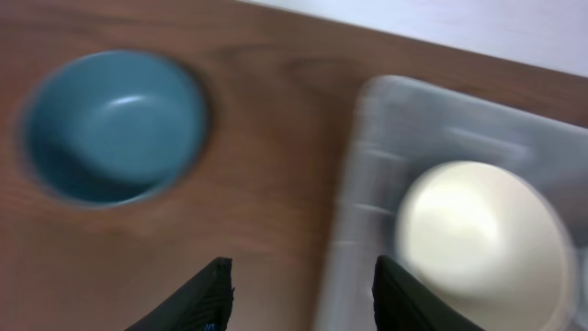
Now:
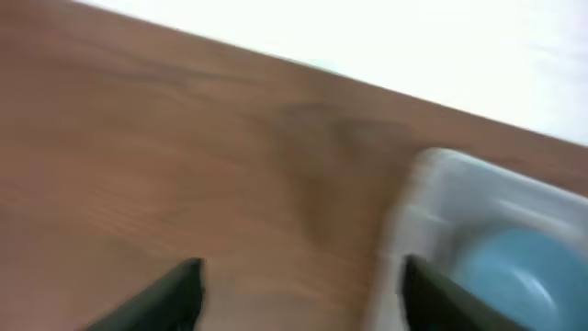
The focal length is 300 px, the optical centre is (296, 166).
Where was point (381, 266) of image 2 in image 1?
[336, 212]
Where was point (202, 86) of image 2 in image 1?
[118, 35]
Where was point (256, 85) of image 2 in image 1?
[183, 28]
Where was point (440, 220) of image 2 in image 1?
[392, 156]
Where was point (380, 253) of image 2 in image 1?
[334, 199]
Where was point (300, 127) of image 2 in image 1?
[238, 72]
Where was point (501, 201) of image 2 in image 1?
[452, 129]
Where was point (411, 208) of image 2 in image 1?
[364, 148]
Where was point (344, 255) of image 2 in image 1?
[295, 205]
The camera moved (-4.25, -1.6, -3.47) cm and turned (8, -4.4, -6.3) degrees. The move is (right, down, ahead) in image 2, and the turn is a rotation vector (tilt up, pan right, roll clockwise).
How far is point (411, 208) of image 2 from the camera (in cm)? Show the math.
Match in image 1: (364, 148)
Lens distortion: small
With the camera's turn undone = (364, 148) rotated by (-8, 4.4, 6.3) degrees = (388, 199)
Shift in x = 388 - 411 = -23 px
Pixels from centre = 388 - 296 = 92 px
Depth = (focal length * move right - pixels from centre * move ahead) / shift = (300 * (-4.25) - 92 * (-3.47)) / (-23) = (-1275 - (-319.24)) / (-23) = -955.76 / (-23) = 41.6 cm
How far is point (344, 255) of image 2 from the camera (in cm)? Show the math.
Match in image 1: (295, 205)
Lens distortion: small
With the camera's turn undone = (295, 205) rotated by (-8, 4.4, 6.3) degrees = (312, 250)
Shift in x = 312 - 344 = -32 px
Pixels from centre = 312 - 296 = 16 px
Depth = (focal length * move right - pixels from centre * move ahead) / shift = (300 * (-4.25) - 16 * (-3.47)) / (-32) = (-1275 - (-55.52)) / (-32) = -1219.48 / (-32) = 38.1 cm
